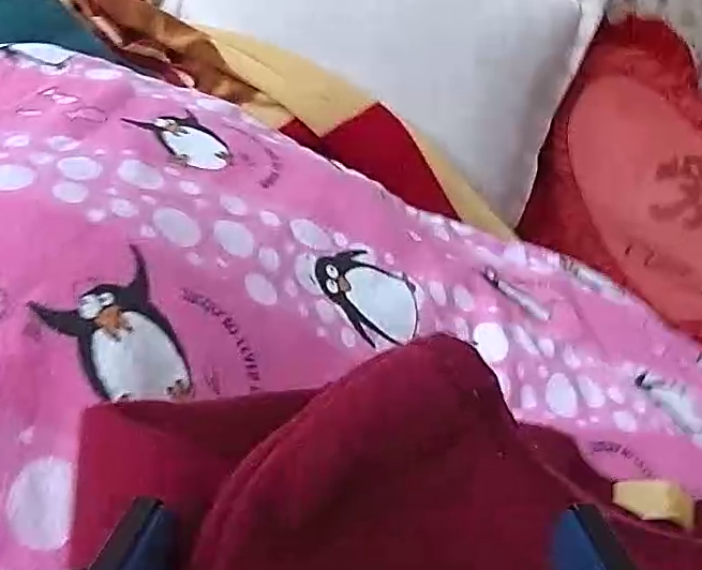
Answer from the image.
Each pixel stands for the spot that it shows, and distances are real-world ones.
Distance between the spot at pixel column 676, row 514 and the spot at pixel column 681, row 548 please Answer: 3.6 centimeters
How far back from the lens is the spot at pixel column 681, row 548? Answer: 21.7 centimeters
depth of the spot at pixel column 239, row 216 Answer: 25.1 centimeters
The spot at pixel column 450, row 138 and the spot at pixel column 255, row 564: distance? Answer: 46.9 centimeters
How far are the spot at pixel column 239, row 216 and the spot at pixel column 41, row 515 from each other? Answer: 14.5 centimeters
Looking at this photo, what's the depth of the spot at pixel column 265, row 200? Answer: 27.4 centimeters
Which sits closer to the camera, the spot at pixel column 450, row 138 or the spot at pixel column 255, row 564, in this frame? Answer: the spot at pixel column 255, row 564
